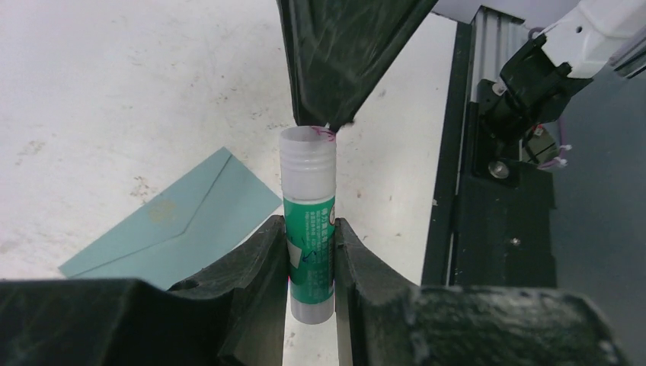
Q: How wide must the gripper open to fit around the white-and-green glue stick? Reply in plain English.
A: Maybe 1.8 centimeters.
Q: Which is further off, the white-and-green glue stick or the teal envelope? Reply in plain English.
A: It's the teal envelope.
